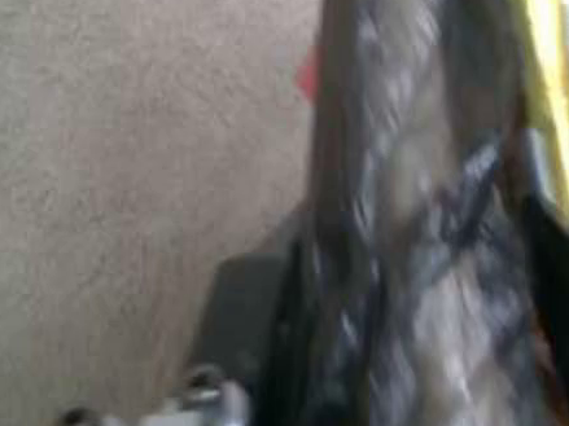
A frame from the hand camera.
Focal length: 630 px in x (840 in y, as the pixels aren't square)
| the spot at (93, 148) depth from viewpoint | 36.1 centimetres |
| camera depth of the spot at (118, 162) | 36.3 centimetres |
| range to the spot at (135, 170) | 36.6 centimetres |
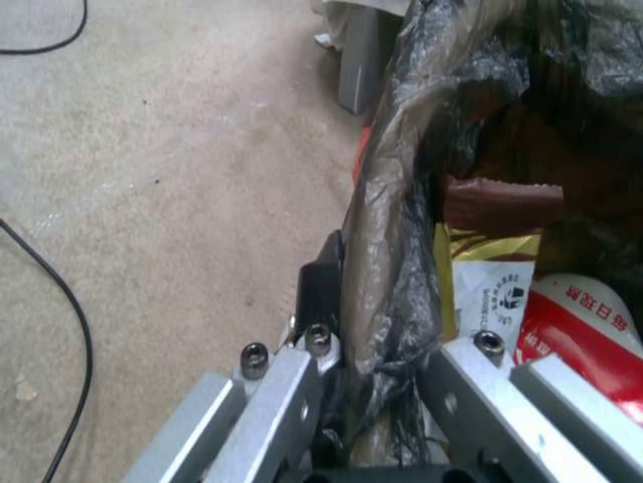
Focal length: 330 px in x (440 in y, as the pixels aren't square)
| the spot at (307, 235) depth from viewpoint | 54.2 centimetres |
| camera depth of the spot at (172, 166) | 56.9 centimetres |
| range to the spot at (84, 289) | 43.6 centimetres |
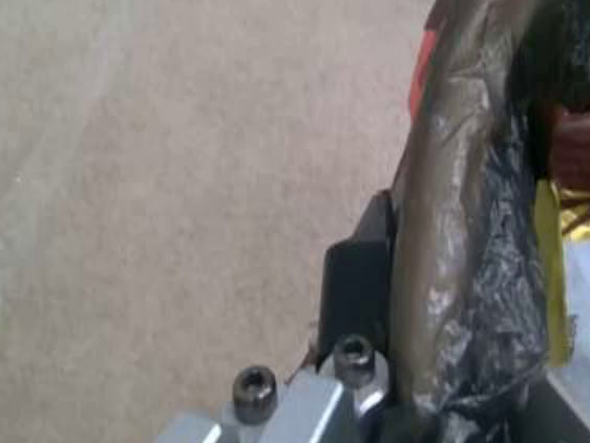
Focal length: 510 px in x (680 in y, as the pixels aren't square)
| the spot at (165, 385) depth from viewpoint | 44.2 centimetres |
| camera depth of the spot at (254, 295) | 49.9 centimetres |
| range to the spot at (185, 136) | 60.7 centimetres |
